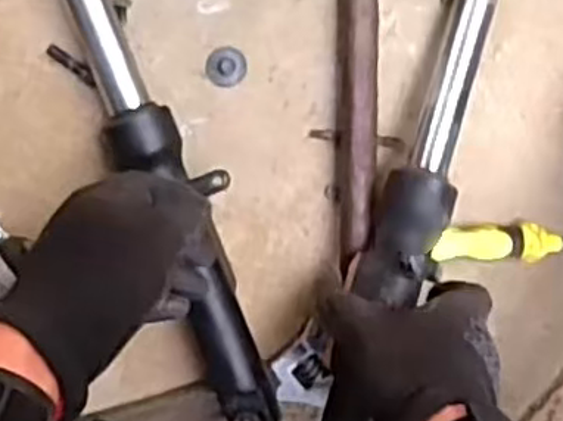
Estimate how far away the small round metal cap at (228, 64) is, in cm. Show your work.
Edge pixels: (204, 67), (247, 67)
Actual span ≈ 2.7 cm
Span in the image = 247 − 204 = 43 px
Focal length ≈ 900 px
Depth = focal length × actual span / span in the image = 900 × 2.7 / 43 = 56.5 cm
